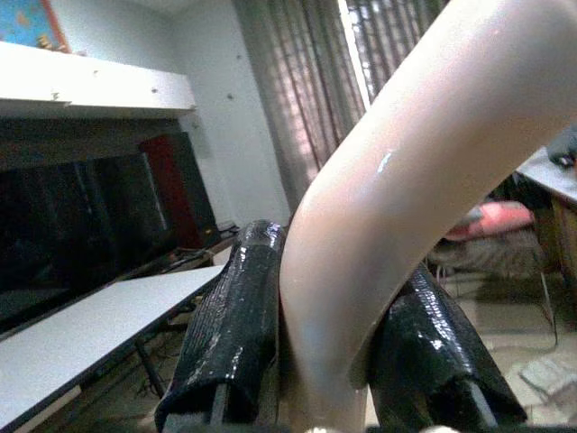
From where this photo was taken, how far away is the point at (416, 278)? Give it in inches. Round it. Roughly 3 in from the viewpoint.
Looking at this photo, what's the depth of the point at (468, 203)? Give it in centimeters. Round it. About 6 cm from the camera.
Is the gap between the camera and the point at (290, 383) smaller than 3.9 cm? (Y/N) N
